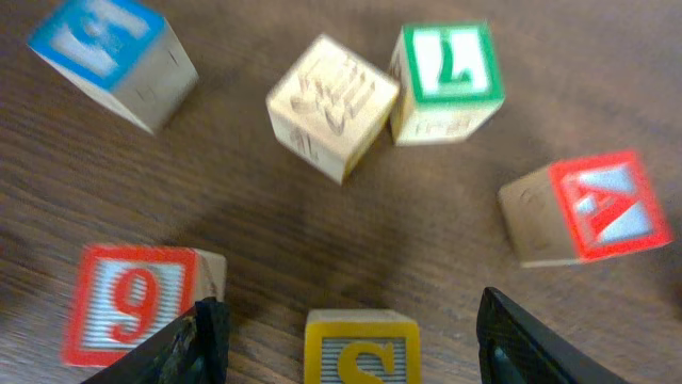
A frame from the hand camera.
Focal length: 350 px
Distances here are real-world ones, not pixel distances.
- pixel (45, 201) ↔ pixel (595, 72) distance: 23.9cm
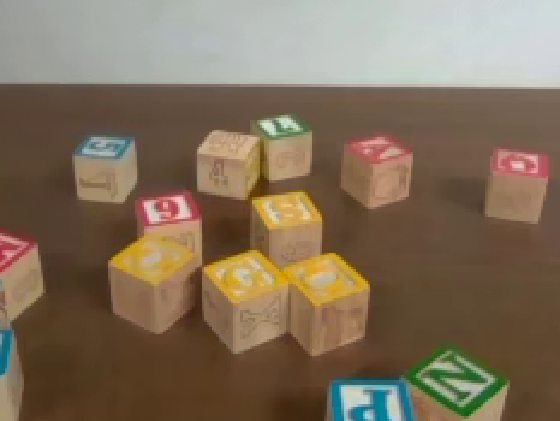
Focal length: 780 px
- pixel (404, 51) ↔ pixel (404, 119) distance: 6.7cm
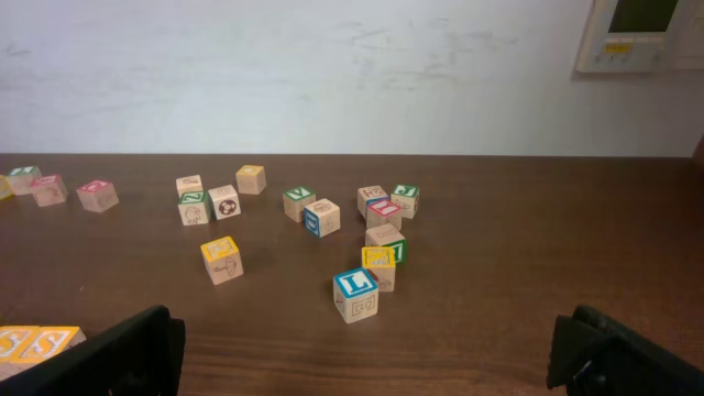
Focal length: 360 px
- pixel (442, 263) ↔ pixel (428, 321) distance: 8.0cm
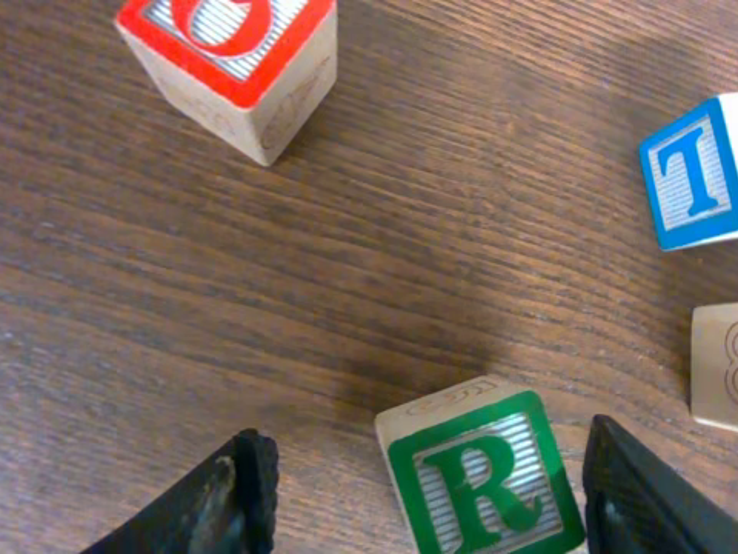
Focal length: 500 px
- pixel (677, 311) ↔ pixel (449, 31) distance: 10.1cm
